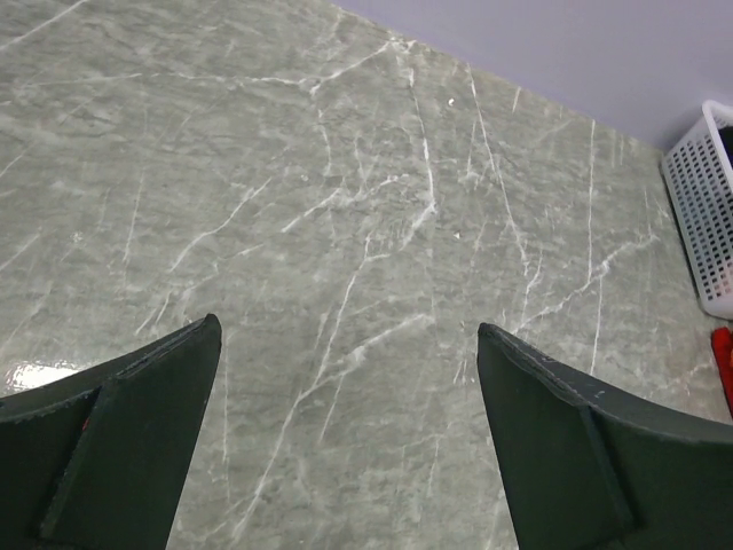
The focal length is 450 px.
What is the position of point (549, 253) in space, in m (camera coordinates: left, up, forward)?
(-0.226, 0.030, 0.547)

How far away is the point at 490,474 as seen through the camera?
403 millimetres

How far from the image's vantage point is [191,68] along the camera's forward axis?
436 millimetres

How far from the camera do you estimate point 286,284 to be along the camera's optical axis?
0.391 metres

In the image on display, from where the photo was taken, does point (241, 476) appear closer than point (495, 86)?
Yes

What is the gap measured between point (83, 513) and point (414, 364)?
1.144 feet

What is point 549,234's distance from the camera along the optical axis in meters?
0.560

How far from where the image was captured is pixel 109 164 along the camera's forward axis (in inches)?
14.46

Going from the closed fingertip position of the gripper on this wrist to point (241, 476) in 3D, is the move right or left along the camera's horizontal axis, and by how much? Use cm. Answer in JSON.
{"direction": "left", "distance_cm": 8.4}

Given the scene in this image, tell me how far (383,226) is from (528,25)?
0.361 meters

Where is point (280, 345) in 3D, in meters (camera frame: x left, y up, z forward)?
(0.070, -0.056, 0.369)

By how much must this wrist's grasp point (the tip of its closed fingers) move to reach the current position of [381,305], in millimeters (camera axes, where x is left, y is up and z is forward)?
(-22, -8, 273)

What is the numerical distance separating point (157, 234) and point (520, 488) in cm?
33.9

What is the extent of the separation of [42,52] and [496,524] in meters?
0.566

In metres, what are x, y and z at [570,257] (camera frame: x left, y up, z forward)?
(-0.259, 0.026, 0.560)

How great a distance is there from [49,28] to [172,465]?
1.469 feet

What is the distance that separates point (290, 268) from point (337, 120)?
0.189m

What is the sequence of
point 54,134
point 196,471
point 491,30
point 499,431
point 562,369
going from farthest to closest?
point 491,30 > point 54,134 > point 196,471 > point 499,431 > point 562,369

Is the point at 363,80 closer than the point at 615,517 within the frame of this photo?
No

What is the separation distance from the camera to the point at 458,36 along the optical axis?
59.8 centimetres

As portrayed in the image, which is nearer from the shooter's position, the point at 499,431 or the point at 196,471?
the point at 499,431

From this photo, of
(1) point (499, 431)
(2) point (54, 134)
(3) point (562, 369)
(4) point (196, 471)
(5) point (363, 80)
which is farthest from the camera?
(5) point (363, 80)

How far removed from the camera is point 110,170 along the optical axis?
1.200ft

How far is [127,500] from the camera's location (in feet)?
0.308

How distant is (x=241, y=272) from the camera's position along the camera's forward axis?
379 mm

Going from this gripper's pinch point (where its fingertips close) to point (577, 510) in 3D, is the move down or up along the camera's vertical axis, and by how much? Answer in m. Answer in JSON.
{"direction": "down", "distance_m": 0.024}

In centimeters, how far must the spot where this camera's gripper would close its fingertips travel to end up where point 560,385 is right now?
7.4
